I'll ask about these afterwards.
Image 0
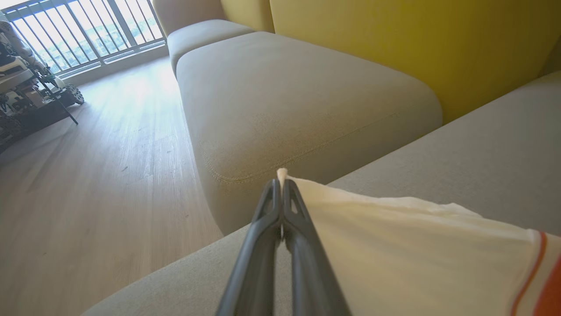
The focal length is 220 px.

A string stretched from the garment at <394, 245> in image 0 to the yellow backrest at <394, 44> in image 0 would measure 582 mm.
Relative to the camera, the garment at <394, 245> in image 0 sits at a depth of 186 mm.
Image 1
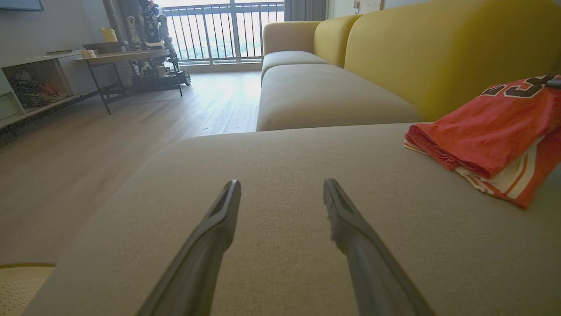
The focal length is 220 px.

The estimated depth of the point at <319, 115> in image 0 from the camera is 435 mm.
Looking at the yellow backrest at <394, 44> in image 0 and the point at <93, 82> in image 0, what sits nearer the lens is the yellow backrest at <394, 44> in image 0.
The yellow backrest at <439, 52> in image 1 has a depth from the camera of 673 mm.
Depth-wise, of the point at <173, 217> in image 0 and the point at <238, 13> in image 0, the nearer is the point at <173, 217> in image 0.
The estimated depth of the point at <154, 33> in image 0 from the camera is 2767 mm.
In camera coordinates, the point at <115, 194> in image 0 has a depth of 934 mm.
